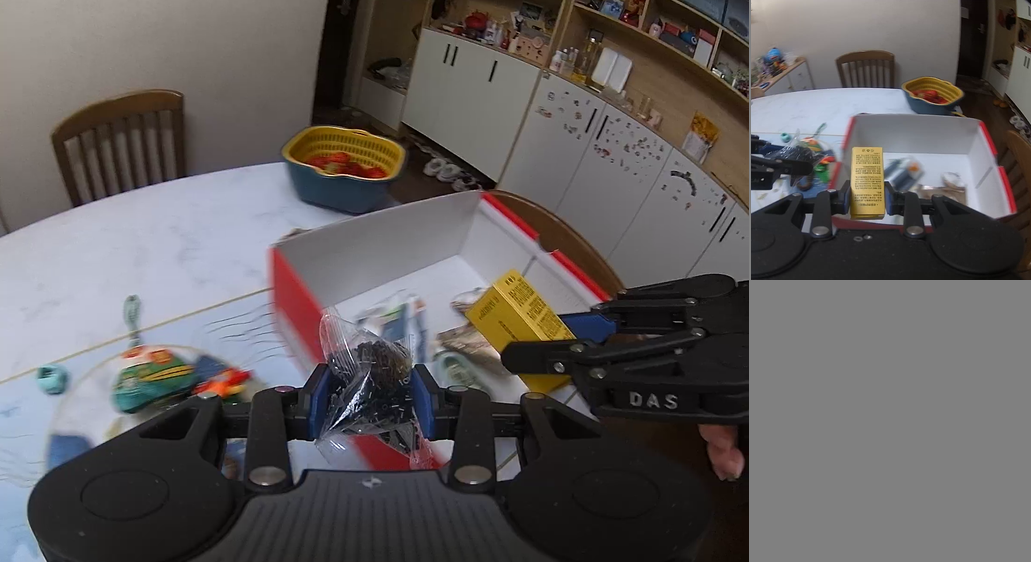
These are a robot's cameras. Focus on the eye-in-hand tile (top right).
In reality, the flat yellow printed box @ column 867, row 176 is 3 centimeters wide.
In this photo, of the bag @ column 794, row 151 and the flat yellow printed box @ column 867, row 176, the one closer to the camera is the flat yellow printed box.
